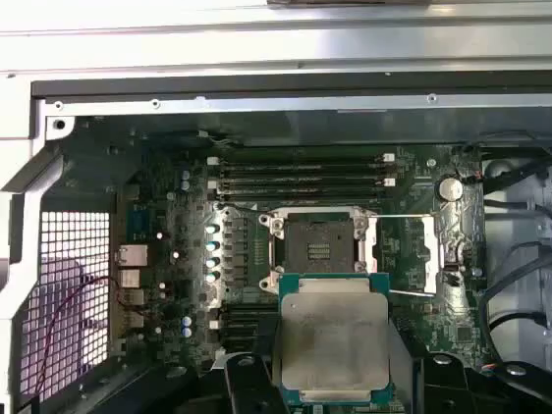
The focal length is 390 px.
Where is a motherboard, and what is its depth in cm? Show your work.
Pixel: (223, 218)
Edges: (120, 259), (484, 253)
Span in pixels = √((484 - 120)² + (259 - 253)²) = 364 px
Actual span ≈ 29.9 cm
Depth = focal length × actual span / span in pixels = 390 × 29.9 / 364 = 32.0 cm
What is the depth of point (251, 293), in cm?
33.3
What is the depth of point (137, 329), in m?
0.323
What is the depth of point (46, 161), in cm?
20.6
